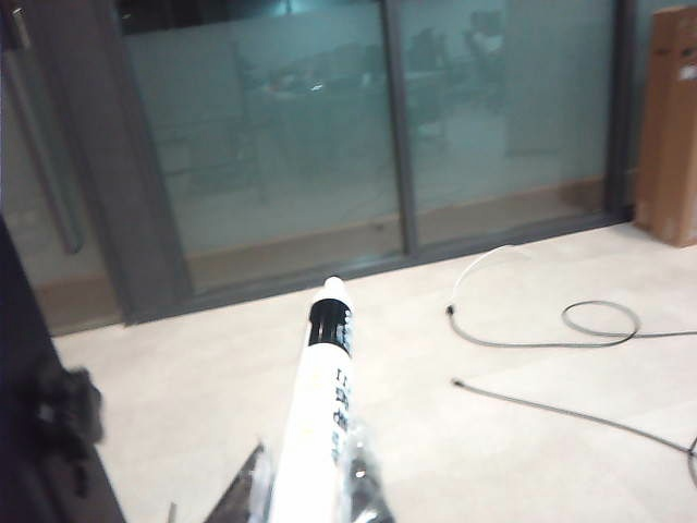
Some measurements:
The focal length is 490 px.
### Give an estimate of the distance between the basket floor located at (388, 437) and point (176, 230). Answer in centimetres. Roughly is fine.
No basket floor in view, so I can't say.

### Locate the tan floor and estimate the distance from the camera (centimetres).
(523, 459), 122cm

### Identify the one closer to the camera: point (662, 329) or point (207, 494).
point (207, 494)

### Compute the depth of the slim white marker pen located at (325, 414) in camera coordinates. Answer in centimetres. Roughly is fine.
approx. 11cm

